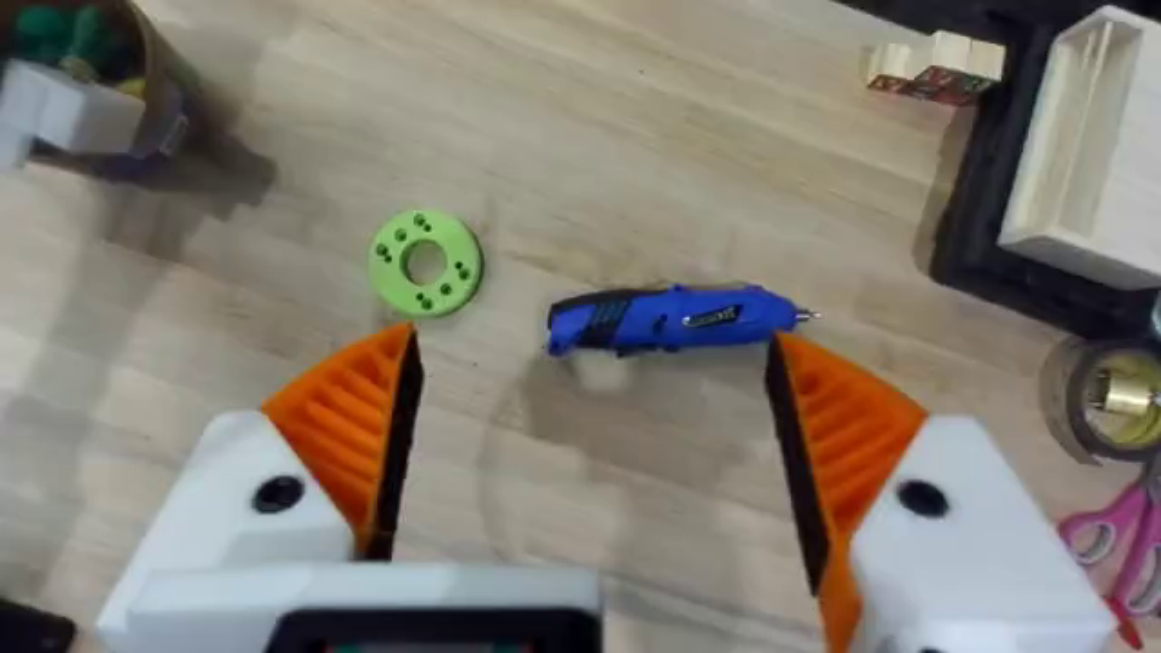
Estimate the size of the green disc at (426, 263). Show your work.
Physical size ≈ 9.0 cm
Edges: (369, 263), (481, 263)
Size in the image = 481 − 369 = 112 px
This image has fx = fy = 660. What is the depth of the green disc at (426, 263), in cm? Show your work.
Depth = focal length × physical size / size in the image = 660 × 9.0 / 112 = 53.0 cm
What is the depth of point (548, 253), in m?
0.562
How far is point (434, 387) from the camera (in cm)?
54.9
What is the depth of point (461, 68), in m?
0.568
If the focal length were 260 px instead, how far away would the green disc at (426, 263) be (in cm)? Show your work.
Depth = focal length × physical size / size in the image = 260 × 9.0 / 112 = 20.9 cm
